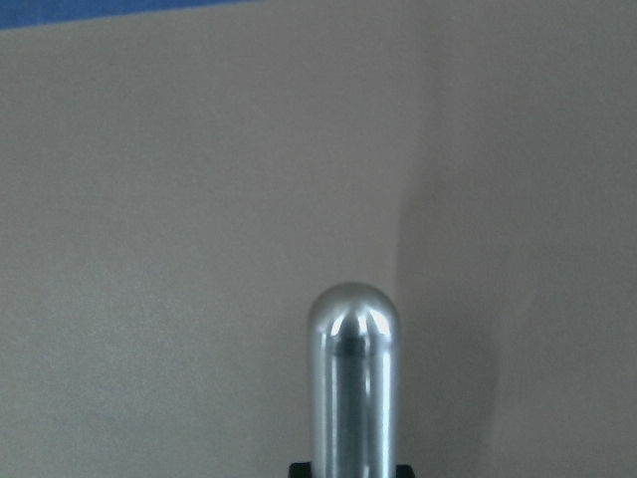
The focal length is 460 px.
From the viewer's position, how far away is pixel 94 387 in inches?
7.41

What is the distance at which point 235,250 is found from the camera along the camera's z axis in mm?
159

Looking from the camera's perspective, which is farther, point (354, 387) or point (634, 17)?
point (354, 387)

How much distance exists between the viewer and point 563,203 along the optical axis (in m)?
0.138

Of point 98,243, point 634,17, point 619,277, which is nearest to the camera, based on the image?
point 634,17

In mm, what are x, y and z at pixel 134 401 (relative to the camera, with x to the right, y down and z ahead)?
(-75, 65, 187)

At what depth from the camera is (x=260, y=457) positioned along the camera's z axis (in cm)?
18.8

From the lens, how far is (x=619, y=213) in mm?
137

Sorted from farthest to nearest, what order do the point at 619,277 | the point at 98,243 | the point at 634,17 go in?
1. the point at 98,243
2. the point at 619,277
3. the point at 634,17

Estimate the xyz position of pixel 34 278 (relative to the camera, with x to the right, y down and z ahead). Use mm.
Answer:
(-107, 14, 174)

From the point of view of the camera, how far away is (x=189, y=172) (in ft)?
0.498

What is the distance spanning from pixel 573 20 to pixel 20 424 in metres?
0.255

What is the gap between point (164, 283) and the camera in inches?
6.57

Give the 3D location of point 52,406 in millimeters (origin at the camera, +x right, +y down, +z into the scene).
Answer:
(-113, 70, 195)

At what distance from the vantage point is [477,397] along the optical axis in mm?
164

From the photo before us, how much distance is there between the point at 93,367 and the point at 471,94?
171 mm

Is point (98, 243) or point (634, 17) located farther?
point (98, 243)

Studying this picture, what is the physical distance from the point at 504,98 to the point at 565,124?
1.9 cm

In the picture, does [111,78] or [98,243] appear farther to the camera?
[98,243]

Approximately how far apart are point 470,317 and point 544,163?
0.054 m

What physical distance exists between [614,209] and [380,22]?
0.287 ft

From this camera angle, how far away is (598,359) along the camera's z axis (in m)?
0.153
